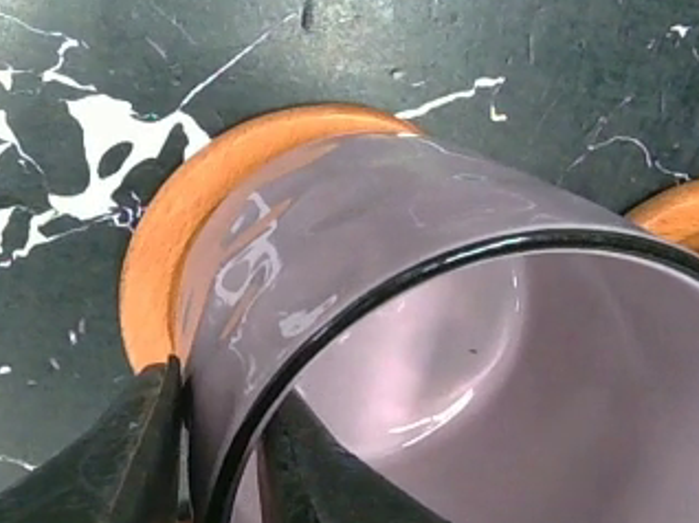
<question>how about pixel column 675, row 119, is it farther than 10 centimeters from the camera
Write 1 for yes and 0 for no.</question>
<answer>1</answer>
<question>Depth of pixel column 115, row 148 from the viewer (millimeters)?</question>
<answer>181 millimeters.</answer>
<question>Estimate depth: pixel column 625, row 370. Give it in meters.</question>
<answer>0.165 meters.</answer>
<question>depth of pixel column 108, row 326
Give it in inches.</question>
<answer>7.6 inches.</answer>
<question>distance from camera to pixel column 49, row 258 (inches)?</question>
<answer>7.3 inches.</answer>
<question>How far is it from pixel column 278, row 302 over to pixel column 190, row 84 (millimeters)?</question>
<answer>74 millimeters.</answer>
